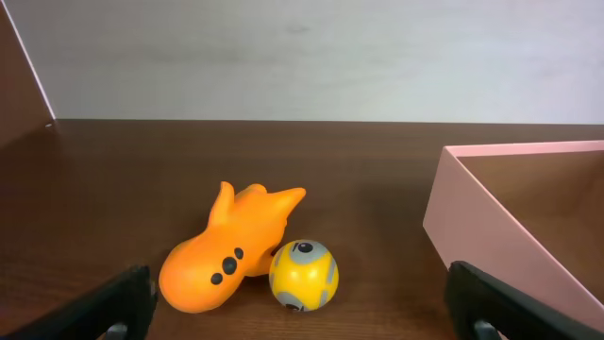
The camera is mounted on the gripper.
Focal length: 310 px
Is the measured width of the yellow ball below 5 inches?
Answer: Yes
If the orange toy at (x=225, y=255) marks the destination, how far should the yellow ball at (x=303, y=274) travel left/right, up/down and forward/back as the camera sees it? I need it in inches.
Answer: 2.5 inches left; 0.4 inches up; 0.6 inches forward
